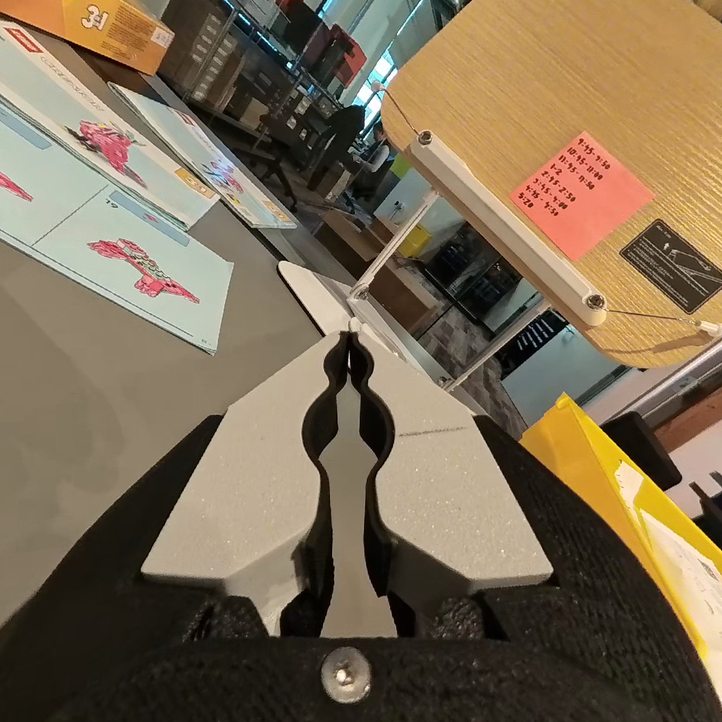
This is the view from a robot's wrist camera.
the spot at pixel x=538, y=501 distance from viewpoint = 7.6 cm
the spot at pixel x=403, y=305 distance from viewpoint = 289.1 cm
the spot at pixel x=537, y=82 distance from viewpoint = 37.3 cm
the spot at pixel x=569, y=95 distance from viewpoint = 36.8 cm
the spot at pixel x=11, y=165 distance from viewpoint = 22.9 cm
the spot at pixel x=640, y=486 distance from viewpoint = 32.7 cm
